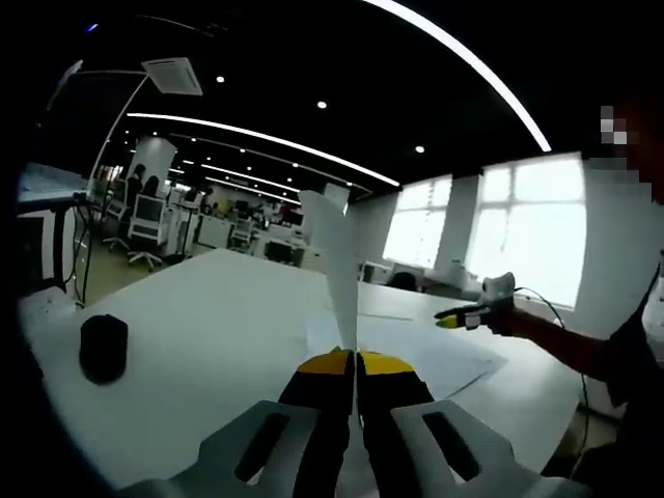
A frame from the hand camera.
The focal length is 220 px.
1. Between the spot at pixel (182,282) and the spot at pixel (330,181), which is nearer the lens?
the spot at pixel (182,282)
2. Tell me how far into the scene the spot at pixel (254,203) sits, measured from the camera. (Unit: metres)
5.04 m
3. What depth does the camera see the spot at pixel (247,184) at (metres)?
5.15 m
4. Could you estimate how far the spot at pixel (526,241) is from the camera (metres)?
2.03 m
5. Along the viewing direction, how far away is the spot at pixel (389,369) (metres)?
0.09 m
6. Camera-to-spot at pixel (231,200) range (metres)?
4.97 m
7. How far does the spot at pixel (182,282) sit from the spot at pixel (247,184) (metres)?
5.61 m
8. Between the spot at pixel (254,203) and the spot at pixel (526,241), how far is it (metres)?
5.55 m
